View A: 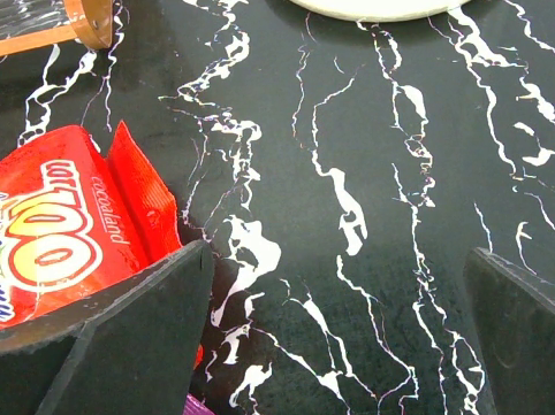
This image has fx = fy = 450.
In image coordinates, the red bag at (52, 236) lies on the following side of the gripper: left.
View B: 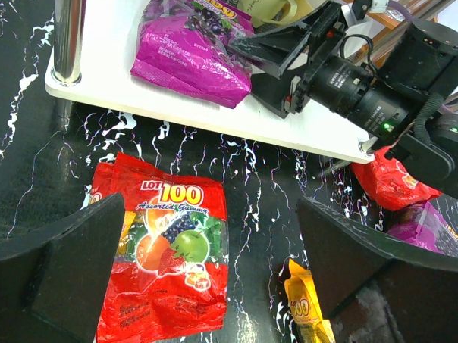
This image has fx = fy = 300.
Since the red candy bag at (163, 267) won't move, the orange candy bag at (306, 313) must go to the left in the image to meet it.
